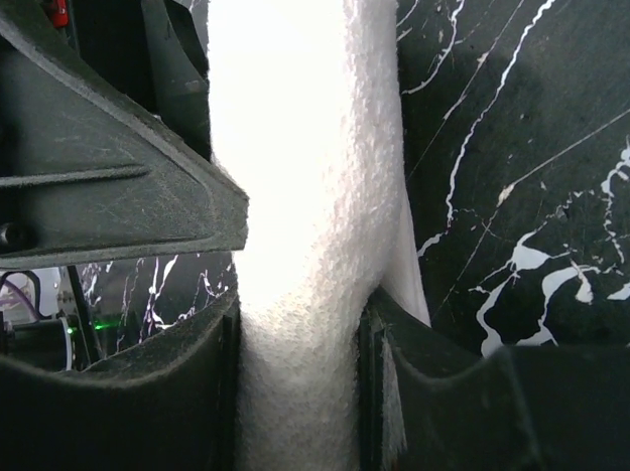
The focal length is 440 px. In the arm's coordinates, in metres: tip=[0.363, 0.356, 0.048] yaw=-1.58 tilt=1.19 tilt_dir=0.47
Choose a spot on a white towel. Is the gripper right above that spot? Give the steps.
White towel: at (303, 189)
Spot straight below the gripper: (362, 282)
Offset right in the image ~ 0.034 m (as if seen from straight overhead; perspective puts the point's pixel left of the landing spot)
Offset up in the image ~ 0.024 m
Image right, in the arm's axes = (cos(yaw), sin(yaw)) = (cos(-1.58), sin(-1.58)) = (-0.009, -1.000)
Image up, in the arm's axes = (-sin(yaw), cos(yaw)) = (1.000, -0.009)
Move = offset right * image right + offset up * image up = 0.034 * (-0.009, -1.000) + 0.024 * (1.000, -0.009) = (0.024, -0.034) m
Target = tip + move = (0.363, 0.356) + (0.024, -0.034) = (0.387, 0.322) m
Distance to move = sqrt(0.024**2 + (-0.034)**2) = 0.042 m
Lined up (within 0.02 m)? 0.042 >= 0.02, so no
